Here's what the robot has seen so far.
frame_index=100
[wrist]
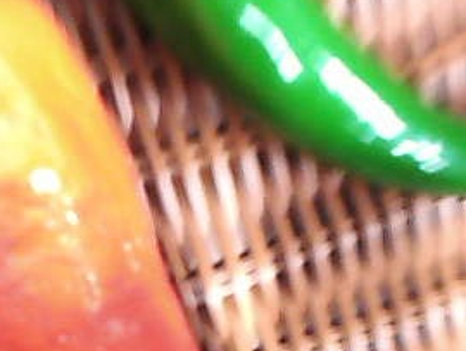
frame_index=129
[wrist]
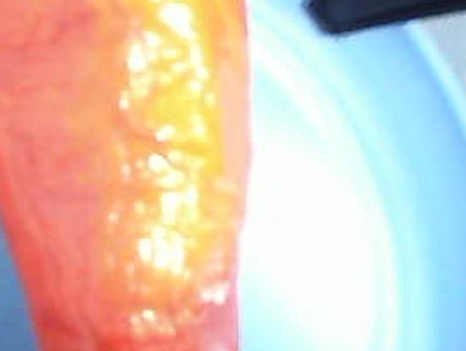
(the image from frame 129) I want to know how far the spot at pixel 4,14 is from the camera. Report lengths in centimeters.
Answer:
9.6
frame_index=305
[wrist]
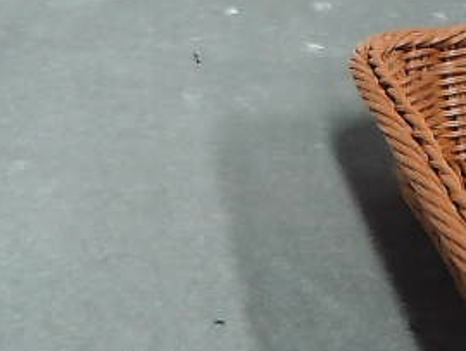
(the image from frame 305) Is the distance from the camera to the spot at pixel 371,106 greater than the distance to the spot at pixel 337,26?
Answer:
No
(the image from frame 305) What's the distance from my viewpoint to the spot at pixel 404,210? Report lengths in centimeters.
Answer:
36.9
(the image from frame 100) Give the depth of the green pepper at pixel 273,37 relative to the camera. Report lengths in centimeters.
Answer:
13.0
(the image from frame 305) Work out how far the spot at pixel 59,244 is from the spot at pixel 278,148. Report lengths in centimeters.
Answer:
13.3
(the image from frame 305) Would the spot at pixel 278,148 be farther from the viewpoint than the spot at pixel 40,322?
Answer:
Yes
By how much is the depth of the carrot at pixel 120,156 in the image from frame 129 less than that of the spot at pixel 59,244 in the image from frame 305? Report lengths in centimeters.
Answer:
24.1
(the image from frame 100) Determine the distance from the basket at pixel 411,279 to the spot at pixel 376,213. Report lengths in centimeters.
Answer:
1.5
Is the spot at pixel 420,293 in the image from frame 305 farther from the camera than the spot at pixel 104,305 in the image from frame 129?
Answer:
Yes
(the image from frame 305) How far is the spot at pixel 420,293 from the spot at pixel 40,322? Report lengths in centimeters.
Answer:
15.1
